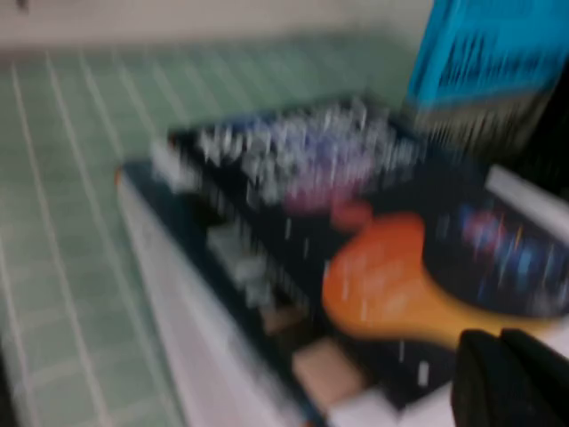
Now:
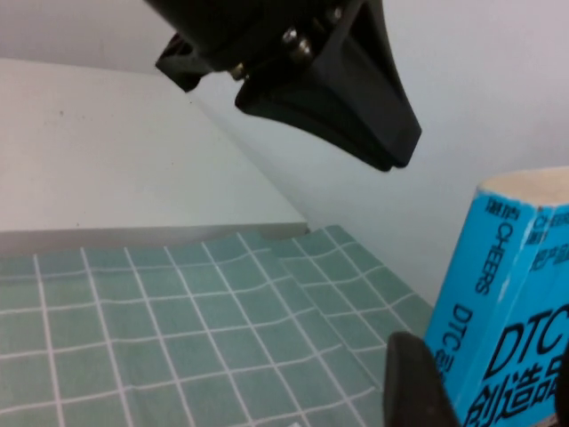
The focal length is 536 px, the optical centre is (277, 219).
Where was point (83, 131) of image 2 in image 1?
out of view
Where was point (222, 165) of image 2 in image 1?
out of view
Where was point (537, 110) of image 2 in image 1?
out of view
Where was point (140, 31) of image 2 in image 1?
out of view
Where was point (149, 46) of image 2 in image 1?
out of view
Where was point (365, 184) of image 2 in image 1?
out of view
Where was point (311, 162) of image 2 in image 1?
out of view
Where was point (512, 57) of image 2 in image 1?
out of view
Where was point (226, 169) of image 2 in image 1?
out of view
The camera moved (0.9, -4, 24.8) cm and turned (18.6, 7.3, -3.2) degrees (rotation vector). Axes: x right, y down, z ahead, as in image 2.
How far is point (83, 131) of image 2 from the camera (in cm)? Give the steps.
Same point in image 1: out of view, so can't triangulate
Depth ≈ 74.3 cm
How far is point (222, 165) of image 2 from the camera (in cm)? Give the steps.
Same point in image 1: out of view, so can't triangulate
Depth ≈ 75.4 cm
